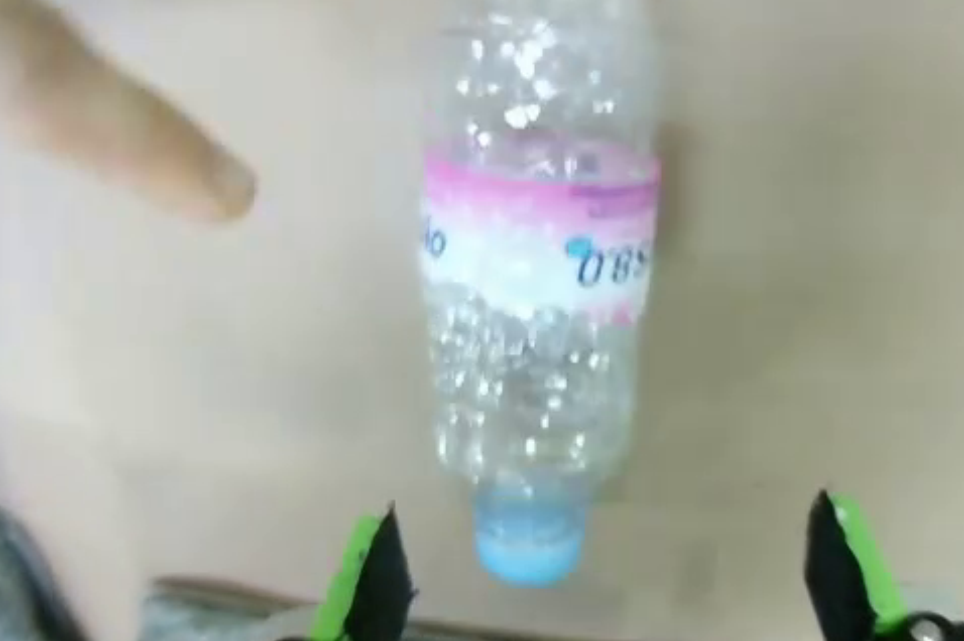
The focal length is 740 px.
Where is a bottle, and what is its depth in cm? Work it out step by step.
Pixel: (541, 254)
Endpoints: (422, 247), (651, 264)
Size in pixels = sqrt((651 - 422)^2 + (264 - 247)^2) = 230 px
True size: about 5.3 cm
Distance = focal length * true size / size in pixels = 740 * 5.3 / 230 = 17.1 cm
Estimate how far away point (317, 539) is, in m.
0.263
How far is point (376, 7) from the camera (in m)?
0.183
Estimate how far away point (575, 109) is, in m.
0.149
